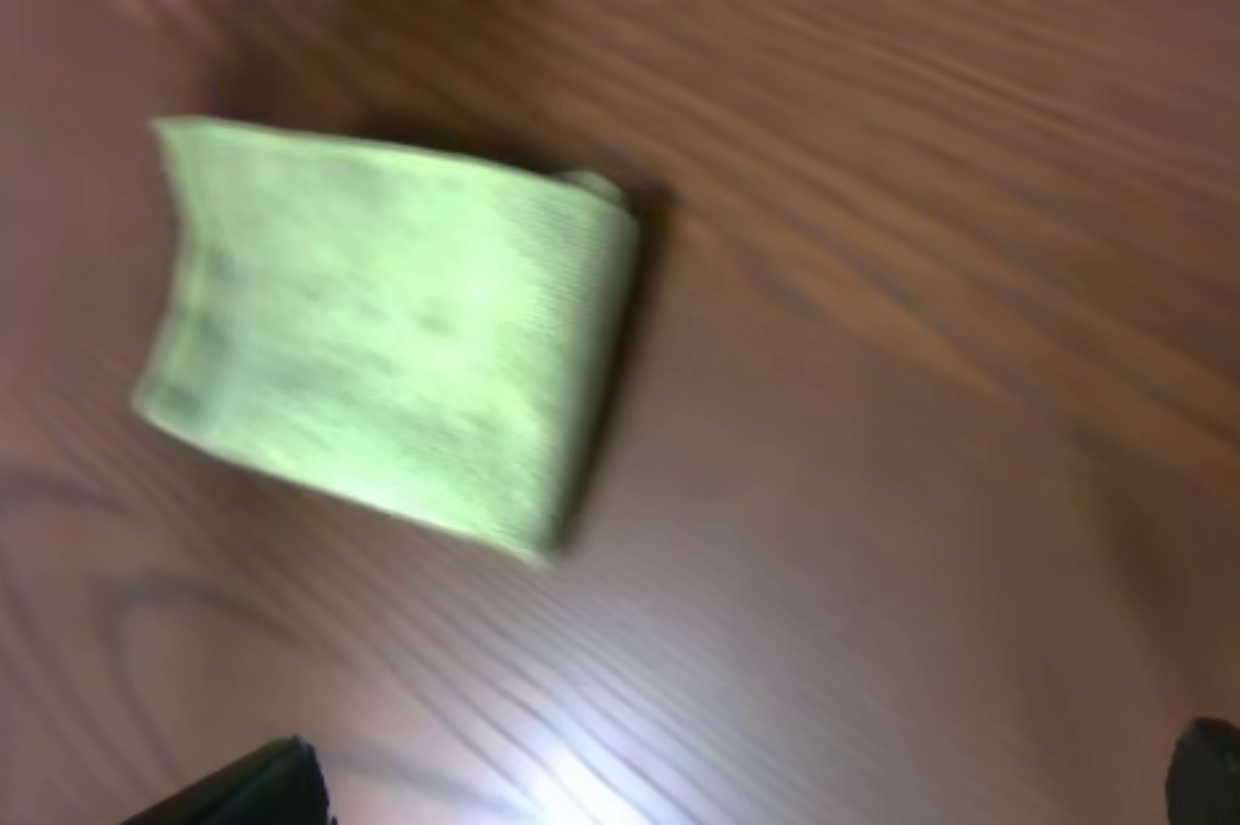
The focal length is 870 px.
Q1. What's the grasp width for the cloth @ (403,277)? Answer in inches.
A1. Approximately 4.3 inches.

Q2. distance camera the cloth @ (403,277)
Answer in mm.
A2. About 271 millimetres from the camera.

